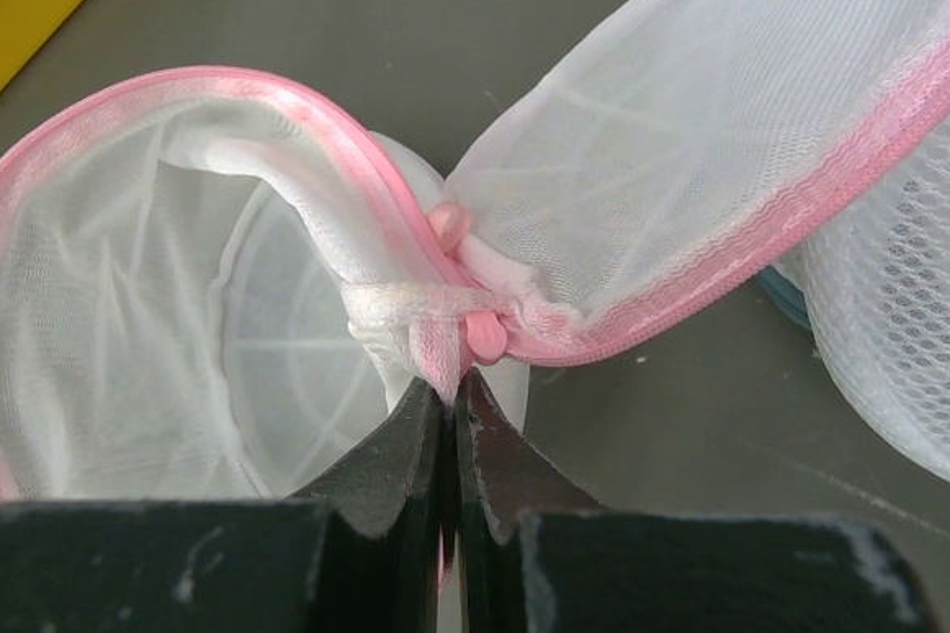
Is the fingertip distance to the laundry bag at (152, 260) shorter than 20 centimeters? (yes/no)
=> Yes.
